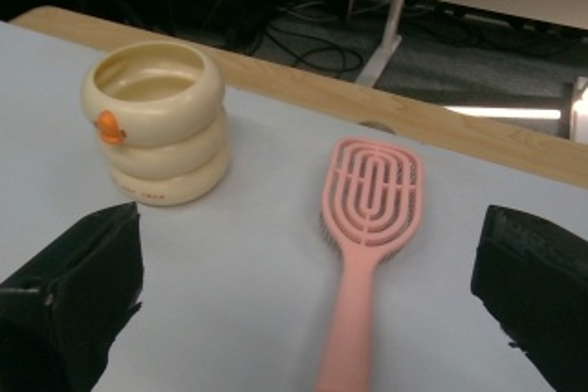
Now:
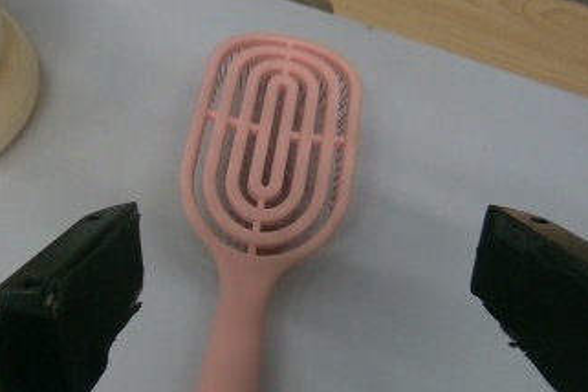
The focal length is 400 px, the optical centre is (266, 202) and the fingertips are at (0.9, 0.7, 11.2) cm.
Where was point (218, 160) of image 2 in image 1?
[342, 193]
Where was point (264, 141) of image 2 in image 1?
[368, 186]
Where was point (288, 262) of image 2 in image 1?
[383, 251]
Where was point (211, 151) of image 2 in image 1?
[338, 188]
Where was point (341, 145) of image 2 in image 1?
[413, 190]
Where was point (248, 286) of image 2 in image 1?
[361, 264]
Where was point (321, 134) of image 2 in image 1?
[401, 184]
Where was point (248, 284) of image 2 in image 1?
[361, 263]
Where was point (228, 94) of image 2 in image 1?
[345, 162]
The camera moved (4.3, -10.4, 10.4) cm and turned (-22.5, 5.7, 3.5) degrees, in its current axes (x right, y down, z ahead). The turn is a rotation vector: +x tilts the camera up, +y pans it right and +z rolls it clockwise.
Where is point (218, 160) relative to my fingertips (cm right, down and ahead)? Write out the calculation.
Same point in image 1: (342, 193)
Lens distortion: small
Without the rotation = (342, 193) rotated by (22.5, -5.7, -3.5) degrees = (300, 23)
Disparity in y = 23 − 160 = -137 px
Pixels from centre = 23 − 202 = -179 px
Depth = (focal length × move down − pixels from centre × move ahead) ÷ disparity = (400 × (-10.4) − (-179) × 10.4) ÷ (-137) = (-4160 − (-1861.6)) ÷ (-137) = -2298.4 ÷ (-137) = 16.8 cm
Right of the camera = (x − centre x) × depth ÷ focal length = (218 − 266) × 16.8 ÷ 400 = -2.0 cm
Down from the camera = (y − centre y) × depth ÷ focal length = (160 − 202) × 16.8 ÷ 400 = -1.8 cm
Offset = (right, down, depth) − fingertips = (-2.0, -1.8, 16.8) − (0.9, 0.7, 11.2) = (-2.9, -2.5, 5.6) cm
Between the fingers? no
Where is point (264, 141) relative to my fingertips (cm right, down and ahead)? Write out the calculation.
Same point in image 1: (368, 186)
Lens distortion: small
Without the rotation = (368, 186) rotated by (22.5, -5.7, -3.5) degrees = (328, 14)
Disparity in y = 14 − 141 = -127 px
Pixels from centre = 14 − 202 = -188 px
Depth = (focal length × move down − pixels from centre × move ahead) ÷ disparity = (400 × (-10.4) − (-188) × 10.4) ÷ (-127) = (-4160 − (-1955.2)) ÷ (-127) = -2204.8 ÷ (-127) = 17.4 cm
Right of the camera = (x − centre x) × depth ÷ focal length = (264 − 266) × 17.4 ÷ 400 = -0.1 cm
Down from the camera = (y − centre y) × depth ÷ focal length = (141 − 202) × 17.4 ÷ 400 = -2.7 cm
Offset = (right, down, depth) − fingertips = (-0.1, -2.7, 17.4) − (0.9, 0.7, 11.2) = (-1.0, -3.4, 6.2) cm
Between the fingers? no
